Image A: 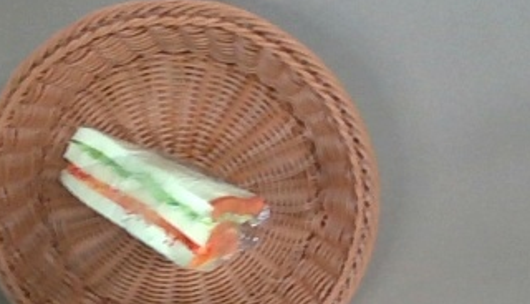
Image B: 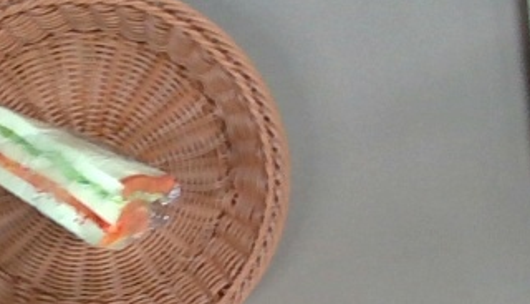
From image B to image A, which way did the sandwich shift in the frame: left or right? Right.
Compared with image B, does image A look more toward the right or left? Left.
